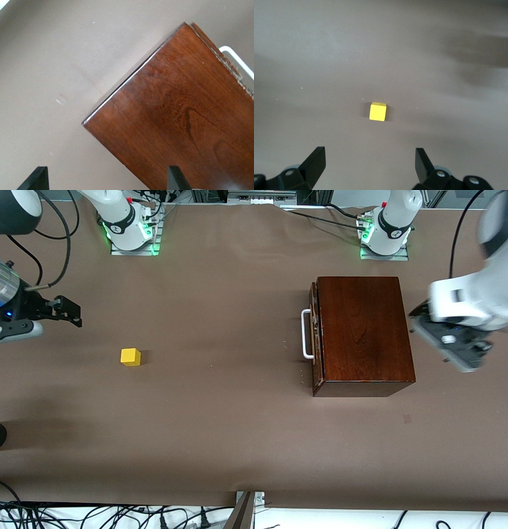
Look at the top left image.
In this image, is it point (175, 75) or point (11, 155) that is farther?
point (11, 155)

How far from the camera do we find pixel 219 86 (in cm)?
36.5

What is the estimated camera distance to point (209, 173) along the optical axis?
38.7cm

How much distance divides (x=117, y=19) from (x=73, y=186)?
50.4 centimetres

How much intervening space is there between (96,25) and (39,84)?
22.7cm

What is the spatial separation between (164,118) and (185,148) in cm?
7.2

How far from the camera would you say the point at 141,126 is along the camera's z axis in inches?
14.61

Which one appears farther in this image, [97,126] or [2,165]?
[2,165]

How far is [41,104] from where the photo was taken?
22.47 inches

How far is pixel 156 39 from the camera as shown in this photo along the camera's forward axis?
556mm

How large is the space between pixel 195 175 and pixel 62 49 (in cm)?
44.7

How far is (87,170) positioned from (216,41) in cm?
52.0

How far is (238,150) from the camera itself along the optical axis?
383 millimetres

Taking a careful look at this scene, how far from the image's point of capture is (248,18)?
55.5cm

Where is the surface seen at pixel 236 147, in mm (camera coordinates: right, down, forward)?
(204, 98, 382)

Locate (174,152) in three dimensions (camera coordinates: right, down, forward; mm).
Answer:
(87, 106, 379)

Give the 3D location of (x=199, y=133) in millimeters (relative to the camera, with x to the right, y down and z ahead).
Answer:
(133, 70, 376)

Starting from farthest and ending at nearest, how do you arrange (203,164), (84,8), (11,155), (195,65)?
(11,155) → (84,8) → (203,164) → (195,65)

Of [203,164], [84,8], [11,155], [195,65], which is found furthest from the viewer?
[11,155]

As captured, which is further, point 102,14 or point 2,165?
point 2,165

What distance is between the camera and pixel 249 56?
569mm

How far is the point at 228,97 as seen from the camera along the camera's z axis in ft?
1.210

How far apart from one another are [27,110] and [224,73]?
0.508 meters
